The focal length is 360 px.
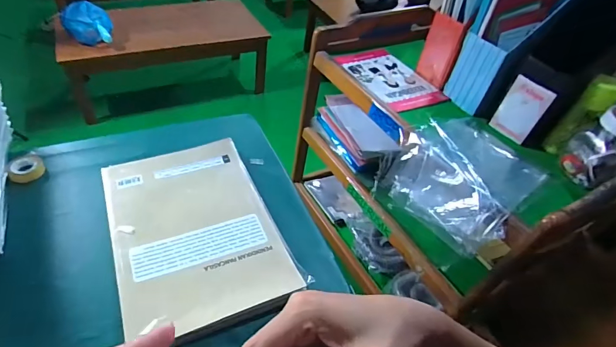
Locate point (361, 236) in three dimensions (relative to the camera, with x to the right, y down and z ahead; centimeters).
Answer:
(16.9, 20.7, 119.9)

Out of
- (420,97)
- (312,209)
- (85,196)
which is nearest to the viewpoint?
(85,196)

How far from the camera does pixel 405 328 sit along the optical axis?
22.4 centimetres

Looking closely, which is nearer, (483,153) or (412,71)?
(483,153)

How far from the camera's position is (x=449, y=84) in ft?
3.115

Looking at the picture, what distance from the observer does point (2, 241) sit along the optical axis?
1.385 feet

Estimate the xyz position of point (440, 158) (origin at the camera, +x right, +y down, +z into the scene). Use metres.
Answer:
(0.262, -0.030, 0.760)

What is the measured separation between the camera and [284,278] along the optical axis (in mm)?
442

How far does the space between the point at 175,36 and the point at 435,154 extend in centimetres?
137.8

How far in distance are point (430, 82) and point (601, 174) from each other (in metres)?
0.421

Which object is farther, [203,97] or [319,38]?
[203,97]

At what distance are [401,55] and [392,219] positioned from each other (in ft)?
1.511

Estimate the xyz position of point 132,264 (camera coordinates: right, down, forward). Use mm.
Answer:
(-220, 113, 427)

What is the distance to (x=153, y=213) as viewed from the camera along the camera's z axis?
0.500 meters

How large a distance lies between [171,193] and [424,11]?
99.7cm

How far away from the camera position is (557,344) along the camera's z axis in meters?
0.785

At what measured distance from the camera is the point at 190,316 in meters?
0.392

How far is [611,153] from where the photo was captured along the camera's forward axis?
28.81 inches

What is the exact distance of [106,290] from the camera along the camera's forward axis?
1.377ft

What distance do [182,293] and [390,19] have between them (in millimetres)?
1048

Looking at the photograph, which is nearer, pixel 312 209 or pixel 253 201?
pixel 253 201

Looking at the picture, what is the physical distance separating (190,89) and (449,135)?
162.8 cm

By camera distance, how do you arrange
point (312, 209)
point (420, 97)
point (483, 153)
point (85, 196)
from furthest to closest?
point (312, 209), point (420, 97), point (483, 153), point (85, 196)
